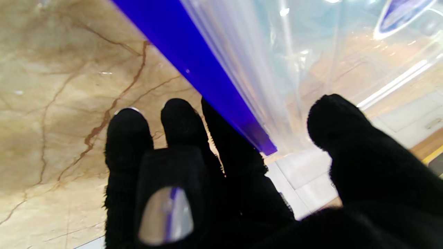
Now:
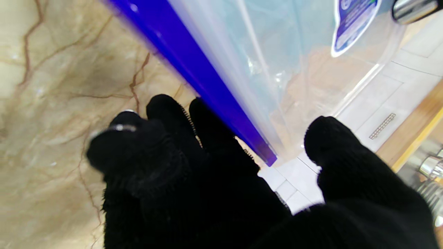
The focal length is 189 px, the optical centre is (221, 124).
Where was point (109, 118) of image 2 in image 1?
[106, 67]
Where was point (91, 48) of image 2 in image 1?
out of view
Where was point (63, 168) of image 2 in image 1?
[28, 102]
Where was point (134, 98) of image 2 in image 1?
[141, 58]
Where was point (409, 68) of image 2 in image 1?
hidden
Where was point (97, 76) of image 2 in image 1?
[115, 17]
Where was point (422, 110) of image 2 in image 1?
hidden
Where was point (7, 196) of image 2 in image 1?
out of view
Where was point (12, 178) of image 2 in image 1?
out of view
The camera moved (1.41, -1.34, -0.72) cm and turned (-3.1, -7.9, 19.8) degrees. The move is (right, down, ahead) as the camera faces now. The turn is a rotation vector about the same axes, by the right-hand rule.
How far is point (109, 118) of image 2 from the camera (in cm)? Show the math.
Same point in image 1: (106, 67)
Lens distortion: small
Without the rotation = (106, 67) rotated by (3.1, 7.9, -19.8) degrees = (125, 96)
Disparity in y = 96 - 118 = -22 px
Pixels from centre = 96 - 124 = -28 px
Depth = (focal length * move down - pixels from centre * move ahead) / disparity = (189 * (-1.34) - (-28) * (-0.72)) / (-22) = (-253.26 - 20.16) / (-22) = -273.42 / (-22) = 12.4 cm
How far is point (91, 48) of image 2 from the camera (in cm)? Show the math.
Same point in image 1: out of view, so can't triangulate
Estimated depth: about 9.8 cm
